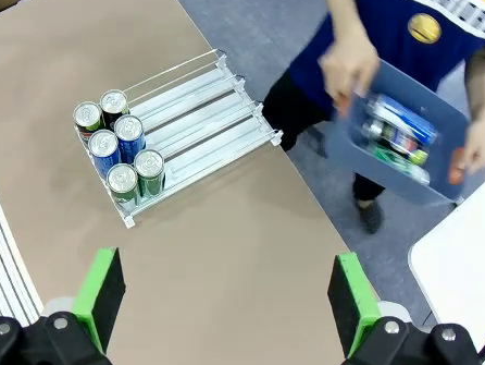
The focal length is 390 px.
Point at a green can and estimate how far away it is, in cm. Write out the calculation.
Position in the image: (149, 163)
Edges: (138, 174), (164, 172)
Size in pixels = √((164 - 138)² + (174 - 172)²) = 26 px
Actual size ≈ 4.4 cm
Depth = focal length × actual size / size in pixels = 390 × 4.4 / 26 = 66.0 cm
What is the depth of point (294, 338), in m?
0.697
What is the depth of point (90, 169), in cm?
78.4
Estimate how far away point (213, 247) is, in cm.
75.2
